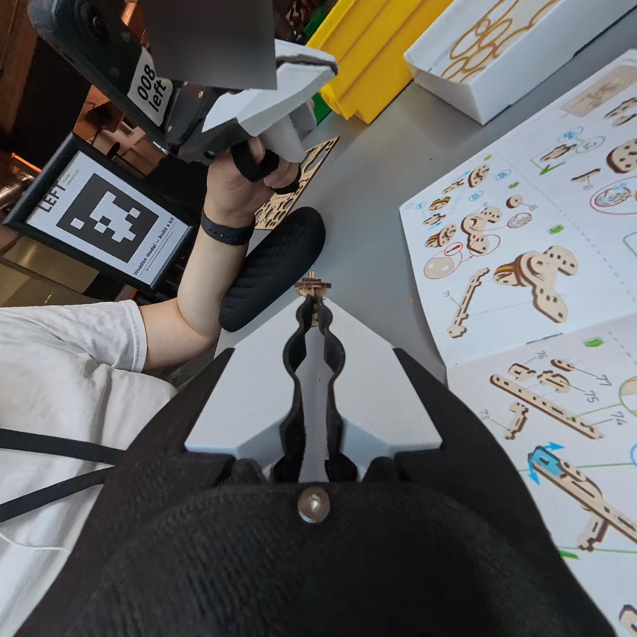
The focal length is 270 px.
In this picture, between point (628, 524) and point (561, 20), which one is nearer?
point (628, 524)

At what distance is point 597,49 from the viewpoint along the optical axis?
166 millimetres

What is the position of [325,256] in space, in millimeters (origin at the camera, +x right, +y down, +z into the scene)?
(8, -64, 276)

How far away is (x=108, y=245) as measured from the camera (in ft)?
2.20

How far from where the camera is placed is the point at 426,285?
0.16 meters

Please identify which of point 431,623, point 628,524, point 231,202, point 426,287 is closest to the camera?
point 431,623

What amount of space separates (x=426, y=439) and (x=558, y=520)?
0.06 metres

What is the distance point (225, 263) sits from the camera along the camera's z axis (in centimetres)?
34.2

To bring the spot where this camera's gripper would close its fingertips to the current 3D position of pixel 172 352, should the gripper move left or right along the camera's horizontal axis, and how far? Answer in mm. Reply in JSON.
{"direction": "left", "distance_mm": 223}

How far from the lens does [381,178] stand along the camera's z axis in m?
0.27

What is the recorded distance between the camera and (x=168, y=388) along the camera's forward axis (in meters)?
0.37

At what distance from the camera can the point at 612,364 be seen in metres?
0.09

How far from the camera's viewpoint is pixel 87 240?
0.64m

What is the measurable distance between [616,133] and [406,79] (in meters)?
0.30

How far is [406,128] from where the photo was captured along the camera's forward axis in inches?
11.30

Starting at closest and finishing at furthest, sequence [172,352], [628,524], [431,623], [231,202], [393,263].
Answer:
[431,623] → [628,524] → [393,263] → [231,202] → [172,352]

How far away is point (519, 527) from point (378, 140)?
1.227 ft

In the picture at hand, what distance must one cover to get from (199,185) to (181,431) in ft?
4.53

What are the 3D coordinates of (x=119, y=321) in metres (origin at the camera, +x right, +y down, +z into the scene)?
(-0.278, 0.005, 0.374)

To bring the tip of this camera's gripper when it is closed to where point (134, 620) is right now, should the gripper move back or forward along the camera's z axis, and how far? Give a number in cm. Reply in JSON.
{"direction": "back", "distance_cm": 11.5}

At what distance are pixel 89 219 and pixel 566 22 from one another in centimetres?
84.5

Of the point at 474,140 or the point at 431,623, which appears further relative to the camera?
the point at 474,140

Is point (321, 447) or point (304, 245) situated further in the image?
point (304, 245)

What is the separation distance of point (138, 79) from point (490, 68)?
24.8cm

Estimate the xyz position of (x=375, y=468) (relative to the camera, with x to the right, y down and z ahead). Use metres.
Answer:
(0.012, 0.033, 0.059)

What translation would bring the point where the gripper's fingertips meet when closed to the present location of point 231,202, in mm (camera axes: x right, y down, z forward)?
(-86, -102, 113)

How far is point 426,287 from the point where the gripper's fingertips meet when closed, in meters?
0.06
